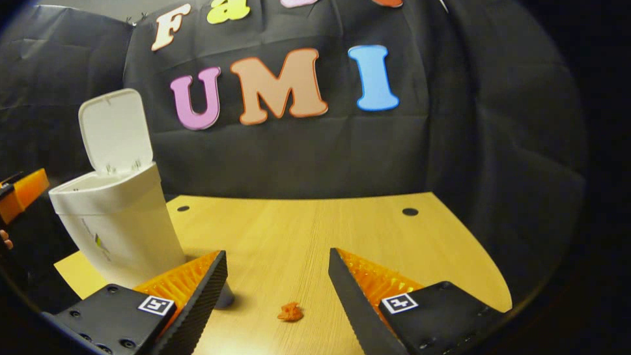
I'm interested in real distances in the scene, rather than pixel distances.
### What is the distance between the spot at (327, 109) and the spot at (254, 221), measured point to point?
Straight line: 0.509 metres.

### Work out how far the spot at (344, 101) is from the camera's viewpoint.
About 0.734 metres.

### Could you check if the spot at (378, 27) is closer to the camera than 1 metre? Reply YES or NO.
YES

